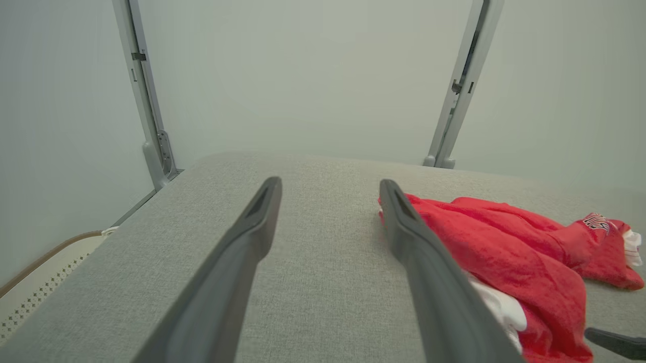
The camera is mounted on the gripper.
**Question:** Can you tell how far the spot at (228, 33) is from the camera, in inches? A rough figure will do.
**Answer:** 29

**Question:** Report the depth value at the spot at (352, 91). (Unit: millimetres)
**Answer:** 796

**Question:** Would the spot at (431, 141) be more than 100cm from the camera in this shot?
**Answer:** no

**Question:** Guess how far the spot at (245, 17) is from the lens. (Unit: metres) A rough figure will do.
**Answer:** 0.71

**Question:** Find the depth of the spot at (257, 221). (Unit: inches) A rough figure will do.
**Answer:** 3

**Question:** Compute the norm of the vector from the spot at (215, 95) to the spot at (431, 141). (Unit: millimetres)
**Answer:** 762

